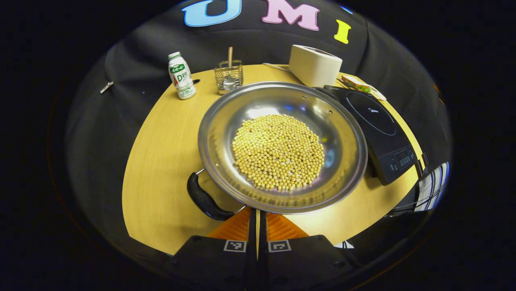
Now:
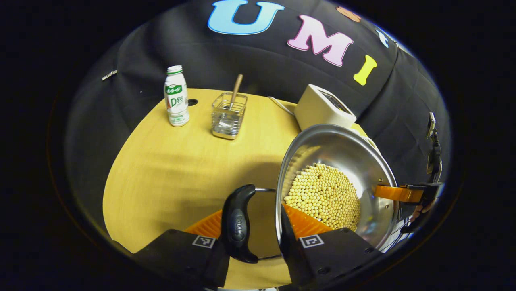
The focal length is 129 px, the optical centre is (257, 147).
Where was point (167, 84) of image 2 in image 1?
[170, 66]
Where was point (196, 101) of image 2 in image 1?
[198, 80]
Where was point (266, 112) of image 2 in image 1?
[264, 74]
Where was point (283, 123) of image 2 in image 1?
[281, 78]
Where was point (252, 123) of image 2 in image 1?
[253, 82]
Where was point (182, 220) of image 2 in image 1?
[201, 166]
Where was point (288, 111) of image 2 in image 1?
[284, 69]
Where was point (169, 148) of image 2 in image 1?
[183, 113]
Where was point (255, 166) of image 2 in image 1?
hidden
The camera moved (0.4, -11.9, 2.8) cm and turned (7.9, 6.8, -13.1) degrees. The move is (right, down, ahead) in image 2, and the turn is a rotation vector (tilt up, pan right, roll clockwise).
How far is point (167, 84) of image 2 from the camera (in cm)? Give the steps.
Same point in image 1: (170, 66)
Lens distortion: too large to triangulate
Depth ≈ 22.3 cm
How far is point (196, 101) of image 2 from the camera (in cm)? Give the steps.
Same point in image 1: (198, 80)
Lens distortion: too large to triangulate
Depth ≈ 44.2 cm
